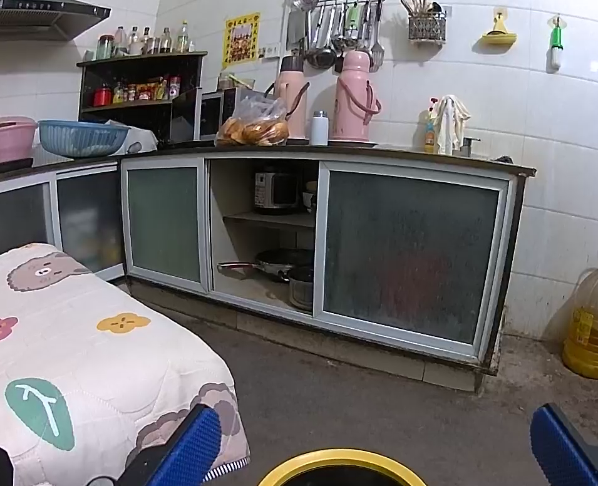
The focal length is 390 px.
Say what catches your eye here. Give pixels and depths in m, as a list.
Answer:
- grey concrete floor (503,423): 0.944 m
- bagged bread (253,126): 1.374 m

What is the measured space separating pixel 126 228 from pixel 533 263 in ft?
6.367

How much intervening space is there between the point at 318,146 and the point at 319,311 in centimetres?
57.0

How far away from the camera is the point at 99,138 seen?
1.649m

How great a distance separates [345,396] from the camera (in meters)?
1.146

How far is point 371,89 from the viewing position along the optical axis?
4.904 ft

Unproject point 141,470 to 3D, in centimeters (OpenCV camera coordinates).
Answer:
(-4.3, 5.4, 7.8)

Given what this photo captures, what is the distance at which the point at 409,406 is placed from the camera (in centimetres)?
107.2

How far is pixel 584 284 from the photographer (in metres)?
1.223

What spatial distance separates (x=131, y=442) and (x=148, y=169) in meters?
1.593

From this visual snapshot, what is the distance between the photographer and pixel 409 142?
161.5 cm

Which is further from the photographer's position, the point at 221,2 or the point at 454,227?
the point at 221,2

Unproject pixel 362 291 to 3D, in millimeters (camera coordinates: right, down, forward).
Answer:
(212, 162, 1274)

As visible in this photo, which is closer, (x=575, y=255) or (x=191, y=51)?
(x=575, y=255)

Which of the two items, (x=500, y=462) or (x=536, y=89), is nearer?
(x=500, y=462)

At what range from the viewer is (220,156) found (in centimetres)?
145.3

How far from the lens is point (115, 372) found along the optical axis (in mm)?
339

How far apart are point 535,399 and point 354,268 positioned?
77.0 centimetres
